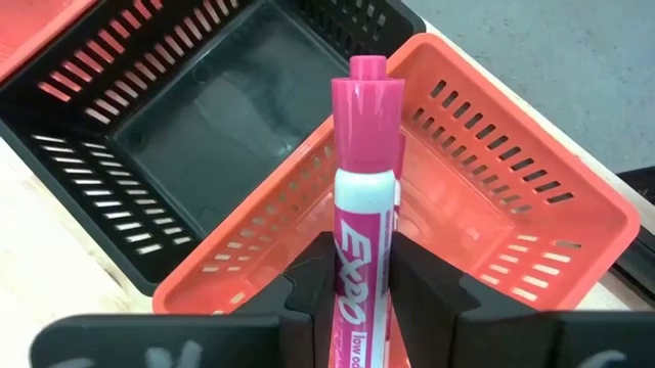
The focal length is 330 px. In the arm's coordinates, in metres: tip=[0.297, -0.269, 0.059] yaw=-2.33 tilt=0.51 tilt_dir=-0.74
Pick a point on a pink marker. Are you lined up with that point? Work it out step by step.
Pink marker: at (366, 93)
Where the gripper would land: (360, 241)
Error right in the image ≈ 0.000 m
Error up in the image ≈ 0.035 m
Image right, in the arm's axes = (cos(yaw), sin(yaw)) = (cos(-2.33), sin(-2.33)) = (-0.688, -0.725)
Image up, in the arm's axes = (-sin(yaw), cos(yaw)) = (0.725, -0.688)
Move = error right × image right + error up × image up = 0.000 × (-0.688, -0.725) + 0.035 × (0.725, -0.688) = (0.025, -0.024) m
Goal = tip + move = (0.297, -0.269) + (0.025, -0.024) = (0.322, -0.293) m
Distance to move = √(0.025² + (-0.024)²) = 0.035 m
Lined up (within 0.02 m)? 0.035 ≥ 0.02, so no
